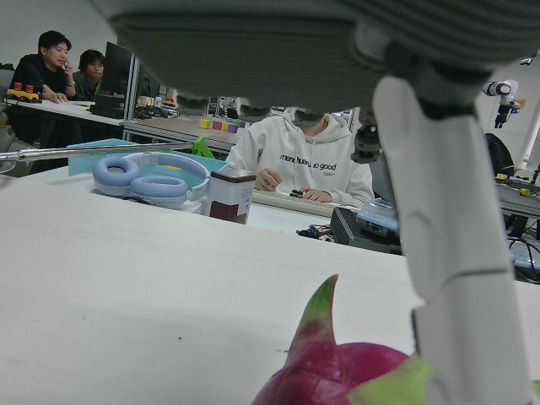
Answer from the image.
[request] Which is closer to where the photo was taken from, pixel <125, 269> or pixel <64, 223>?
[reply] pixel <125, 269>
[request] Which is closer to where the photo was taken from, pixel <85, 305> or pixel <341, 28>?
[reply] pixel <341, 28>
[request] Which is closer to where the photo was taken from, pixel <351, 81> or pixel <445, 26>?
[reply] pixel <445, 26>
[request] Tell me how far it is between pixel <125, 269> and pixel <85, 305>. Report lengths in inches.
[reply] 3.0
